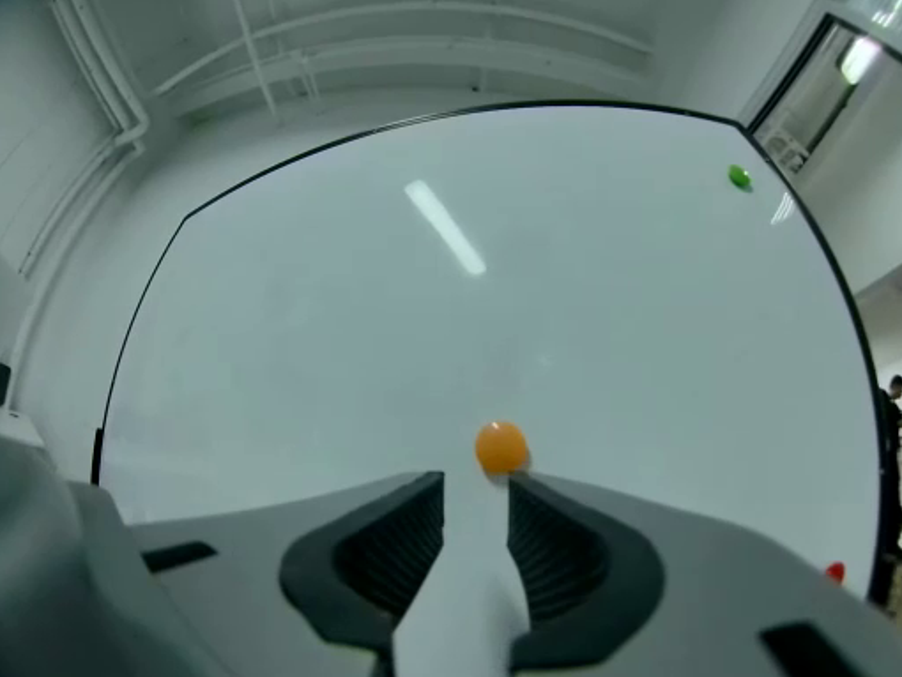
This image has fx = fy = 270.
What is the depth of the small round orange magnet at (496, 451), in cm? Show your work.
Physical size ≈ 3.0 cm
Endpoints: (478, 459), (525, 439)
Size in pixels = √((525 − 478)² + (459 − 439)²) = 51 px
Depth = focal length × physical size ÷ size in pixels = 270 × 3.0 ÷ 51 = 15.9 cm
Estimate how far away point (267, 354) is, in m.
0.210
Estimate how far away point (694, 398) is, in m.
0.138
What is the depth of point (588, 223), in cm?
20.3
